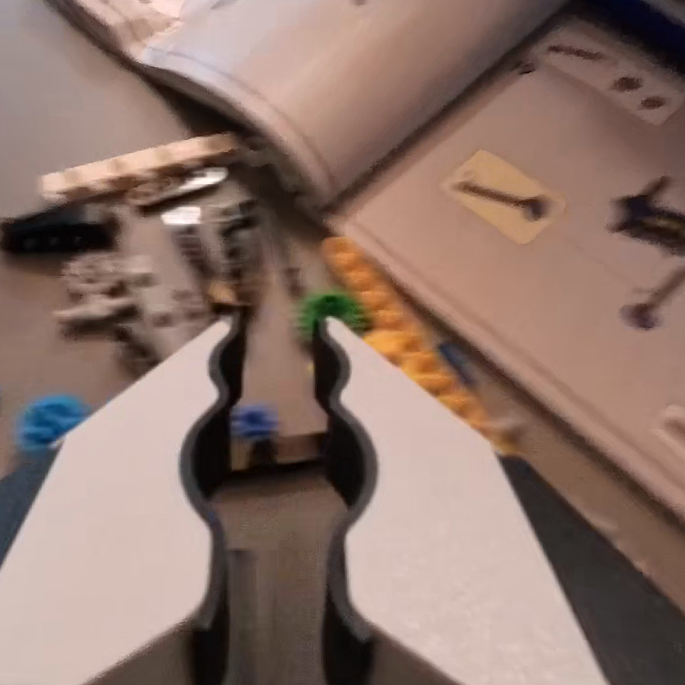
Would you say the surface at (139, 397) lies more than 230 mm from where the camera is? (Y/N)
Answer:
N.
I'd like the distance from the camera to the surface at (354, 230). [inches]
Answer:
8.5 in.
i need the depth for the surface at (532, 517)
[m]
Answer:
Roughly 0.085 m.
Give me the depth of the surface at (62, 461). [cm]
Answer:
The surface at (62, 461) sits about 8.7 cm away.
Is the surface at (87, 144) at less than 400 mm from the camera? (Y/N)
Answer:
Y.
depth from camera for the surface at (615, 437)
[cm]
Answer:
The camera is 18.8 cm from the surface at (615, 437).
